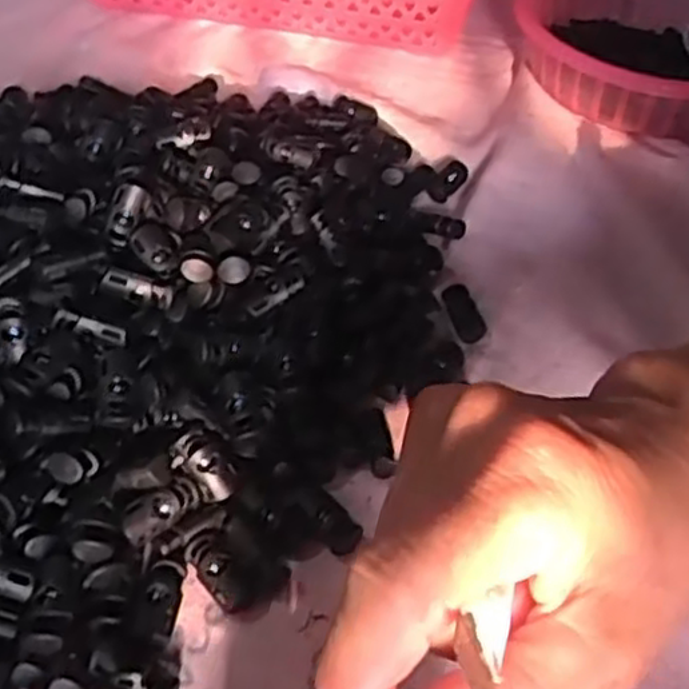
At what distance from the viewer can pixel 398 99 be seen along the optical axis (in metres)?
0.524

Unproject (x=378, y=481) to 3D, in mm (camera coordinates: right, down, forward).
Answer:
(13, 51, 332)

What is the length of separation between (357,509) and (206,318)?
0.095 metres

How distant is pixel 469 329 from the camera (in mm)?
388

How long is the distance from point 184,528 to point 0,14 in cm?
41.4

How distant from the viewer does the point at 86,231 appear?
35.0cm

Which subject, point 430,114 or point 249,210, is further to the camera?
point 430,114

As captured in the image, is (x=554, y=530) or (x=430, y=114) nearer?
(x=554, y=530)

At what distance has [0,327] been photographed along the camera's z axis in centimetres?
31.5

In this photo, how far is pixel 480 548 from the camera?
0.189 metres

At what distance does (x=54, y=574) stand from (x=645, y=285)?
0.291 meters

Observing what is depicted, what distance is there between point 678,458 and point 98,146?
276mm

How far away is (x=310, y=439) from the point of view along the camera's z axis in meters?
0.331

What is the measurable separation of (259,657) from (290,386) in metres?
0.094

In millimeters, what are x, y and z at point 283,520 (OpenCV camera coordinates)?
(-21, 62, 316)

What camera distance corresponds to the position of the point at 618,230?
446mm

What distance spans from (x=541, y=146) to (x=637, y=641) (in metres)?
0.330

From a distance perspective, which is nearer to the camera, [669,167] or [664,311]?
[664,311]

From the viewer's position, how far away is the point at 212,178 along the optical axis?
15.17 inches

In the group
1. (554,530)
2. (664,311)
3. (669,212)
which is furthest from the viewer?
(669,212)

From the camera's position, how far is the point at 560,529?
0.195m

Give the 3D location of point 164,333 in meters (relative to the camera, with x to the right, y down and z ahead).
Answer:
(-0.070, -0.005, 0.343)

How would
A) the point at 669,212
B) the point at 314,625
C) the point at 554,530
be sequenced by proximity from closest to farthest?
the point at 554,530 < the point at 314,625 < the point at 669,212
